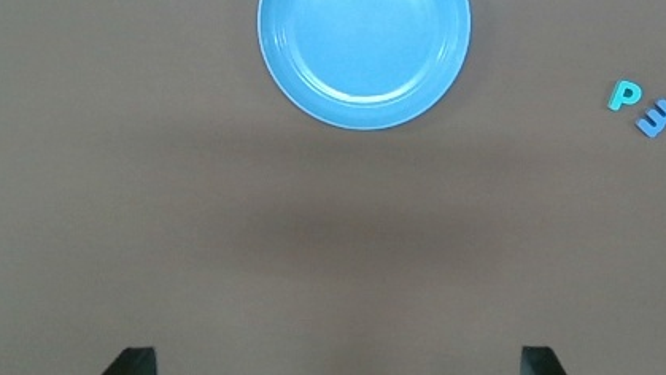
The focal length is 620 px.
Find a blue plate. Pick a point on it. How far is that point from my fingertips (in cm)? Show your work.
Where the fingertips would meet: at (341, 360), depth ≈ 16.4 cm
Blue plate: at (363, 5), depth ≈ 58.3 cm
Forward = object depth − fingertip depth = 58.3 − 16.4 = 41.9 cm
Right of the fingertips ≈ -0.6 cm
Down from the fingertips ≈ -17.8 cm
Total distance = √(forward² + right² + down²) = √(41.9² + (-0.6)² + (-17.8)²) = 45.5 cm
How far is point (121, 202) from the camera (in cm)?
62.9
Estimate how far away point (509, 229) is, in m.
0.638
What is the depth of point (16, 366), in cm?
67.0
